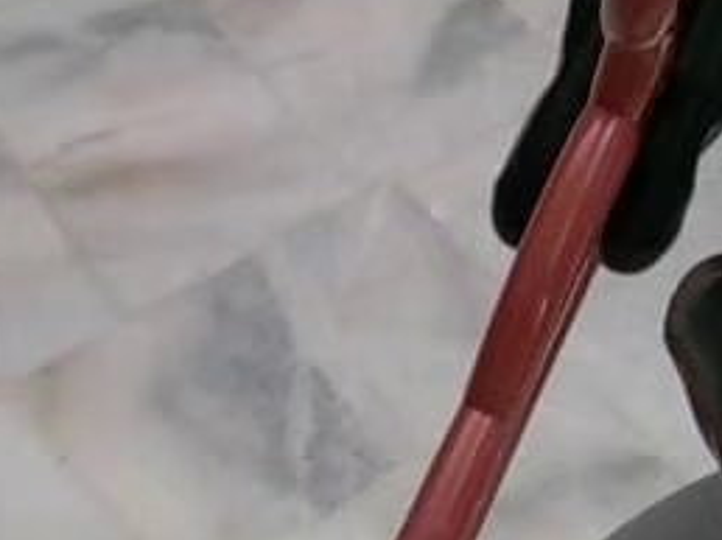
Looking at the point at x=104, y=491 and the point at x=270, y=34, the camera sits closer to the point at x=104, y=491.
Looking at the point at x=709, y=309 and the point at x=284, y=130, the camera sits closer to the point at x=709, y=309.
In camera coordinates, the point at x=633, y=479 has a depth of 96.9 centimetres.
The point at x=163, y=311 is at a depth of 100.1 centimetres.
The point at x=270, y=34 and the point at x=284, y=130 are 14.1 centimetres apart.
